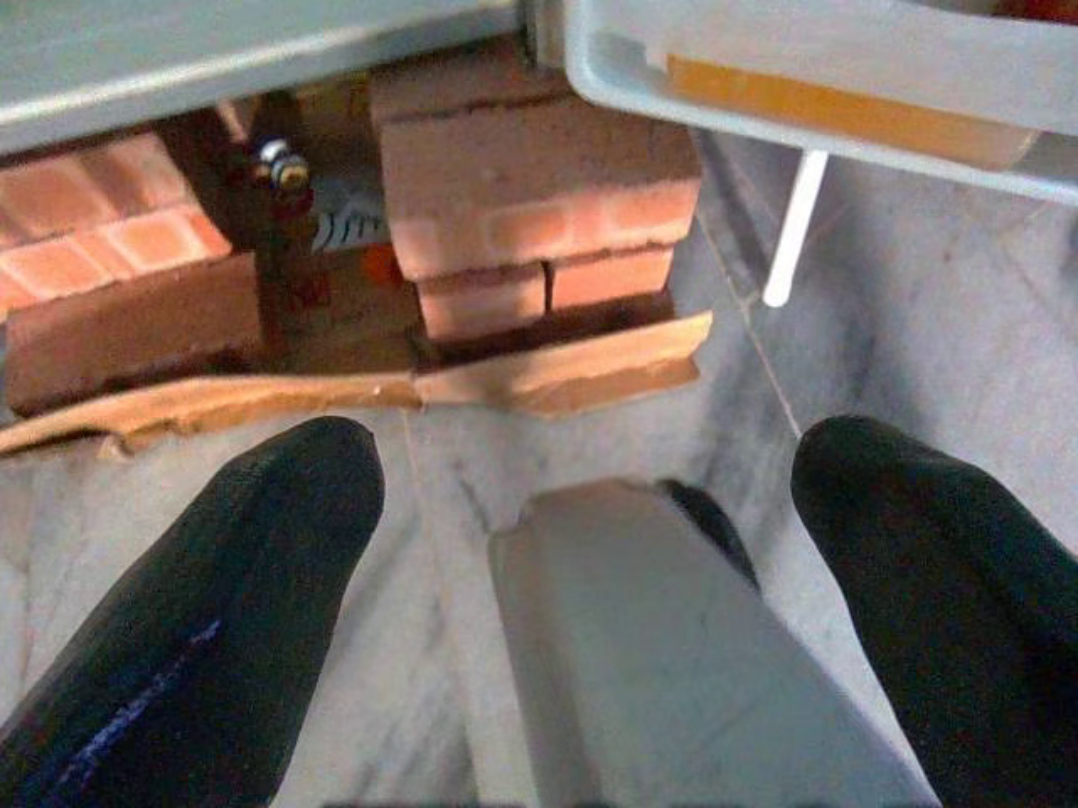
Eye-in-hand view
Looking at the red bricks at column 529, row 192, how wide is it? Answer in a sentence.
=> My estimate is 0.105 m.
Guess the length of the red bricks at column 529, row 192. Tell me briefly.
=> around 0.204 m
